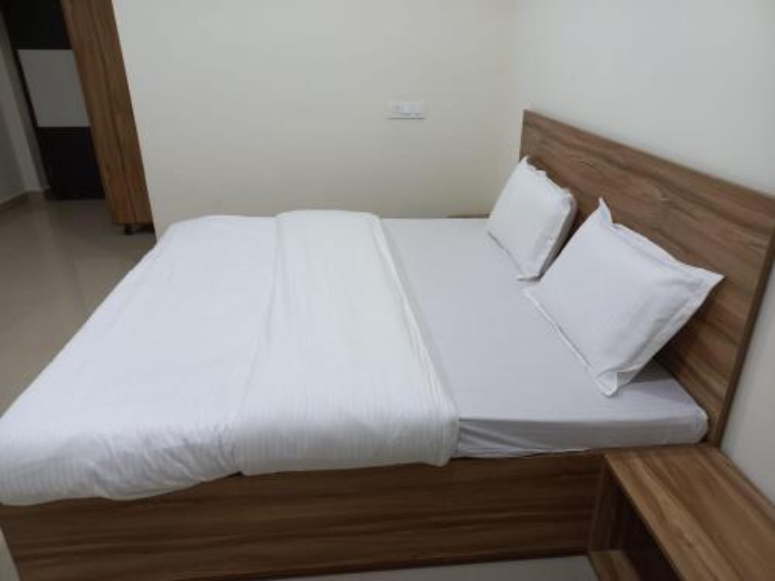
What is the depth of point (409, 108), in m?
3.311
